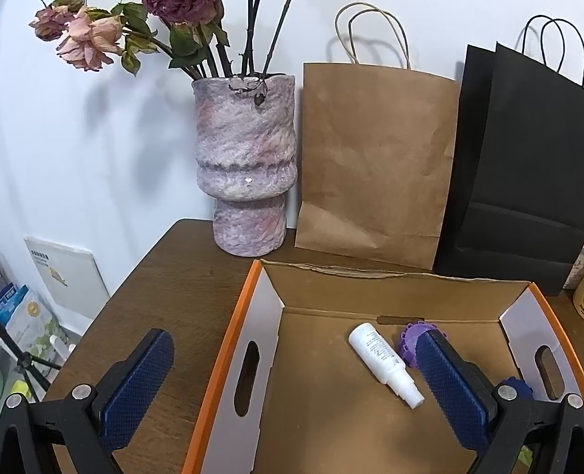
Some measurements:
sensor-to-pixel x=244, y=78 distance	260 mm
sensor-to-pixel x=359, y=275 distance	274 mm
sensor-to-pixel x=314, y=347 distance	271 mm
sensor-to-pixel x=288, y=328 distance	292 mm
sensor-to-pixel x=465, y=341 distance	269 mm
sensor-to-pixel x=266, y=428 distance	197 mm
